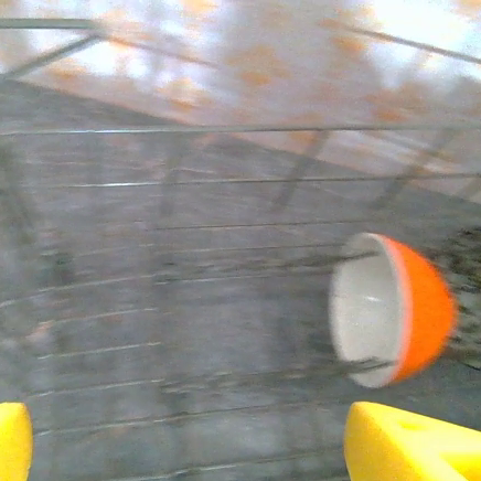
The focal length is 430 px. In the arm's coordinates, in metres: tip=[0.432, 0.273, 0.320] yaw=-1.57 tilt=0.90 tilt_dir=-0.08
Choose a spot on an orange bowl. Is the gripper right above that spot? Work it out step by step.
Orange bowl: pixel (412, 300)
Going straight down, the gripper lands at: (156, 455)
Error right in the picture ≈ 0.163 m
Error up in the picture ≈ 0.090 m
Picture right, in the arm's axes = (cos(yaw), sin(yaw)) = (cos(-1.57), sin(-1.57)) = (0.001, -1.000)
Picture up, in the arm's axes = (-sin(yaw), cos(yaw)) = (1.000, 0.001)
Move = error right · picture right + error up · picture up = 0.163 · (0.001, -1.000) + 0.090 · (1.000, 0.001) = (0.090, -0.163) m
New position = tip + move = (0.432, 0.273) + (0.090, -0.163) = (0.522, 0.110) m
Distance to move = √(0.090² + (-0.163)²) = 0.186 m
Lined up (within 0.02 m)? 0.186 ≥ 0.02, so no
